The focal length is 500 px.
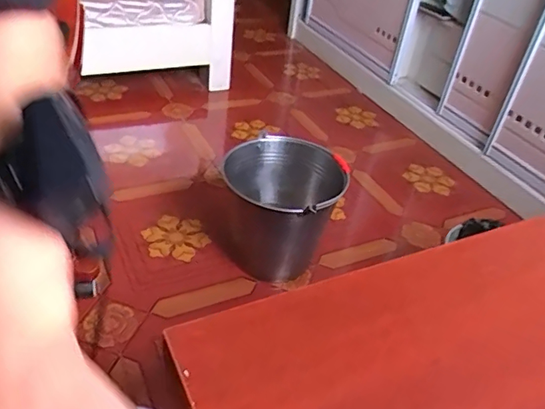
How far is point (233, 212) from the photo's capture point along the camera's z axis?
4.680ft

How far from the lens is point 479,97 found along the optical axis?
69.39 inches

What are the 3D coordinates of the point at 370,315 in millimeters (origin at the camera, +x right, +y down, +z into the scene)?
(70, 79, 358)

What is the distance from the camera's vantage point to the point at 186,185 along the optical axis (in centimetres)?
155.0

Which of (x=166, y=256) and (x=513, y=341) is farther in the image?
(x=166, y=256)

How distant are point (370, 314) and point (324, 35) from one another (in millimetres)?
2112

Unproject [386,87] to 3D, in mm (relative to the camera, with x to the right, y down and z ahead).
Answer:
(439, -450, 1930)

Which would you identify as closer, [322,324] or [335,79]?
[322,324]

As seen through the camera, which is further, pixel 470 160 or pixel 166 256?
pixel 470 160

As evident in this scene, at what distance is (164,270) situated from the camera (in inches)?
53.70

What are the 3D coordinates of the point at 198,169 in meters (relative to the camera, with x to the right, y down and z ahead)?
(-0.269, -0.127, 1.817)

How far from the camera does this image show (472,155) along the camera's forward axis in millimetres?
1794

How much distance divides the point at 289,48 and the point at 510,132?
1.096 metres

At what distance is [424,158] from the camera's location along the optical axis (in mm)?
1769

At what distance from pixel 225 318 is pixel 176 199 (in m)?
1.204

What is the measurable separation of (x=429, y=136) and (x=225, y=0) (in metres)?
0.895

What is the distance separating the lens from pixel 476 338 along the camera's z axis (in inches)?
14.02

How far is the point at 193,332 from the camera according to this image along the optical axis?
13.01 inches

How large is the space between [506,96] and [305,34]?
3.428ft

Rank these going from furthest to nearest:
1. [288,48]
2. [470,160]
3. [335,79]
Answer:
[288,48]
[335,79]
[470,160]

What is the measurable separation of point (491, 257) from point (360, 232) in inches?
46.88

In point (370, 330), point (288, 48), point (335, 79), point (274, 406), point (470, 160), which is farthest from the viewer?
point (288, 48)

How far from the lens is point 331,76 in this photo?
2100mm
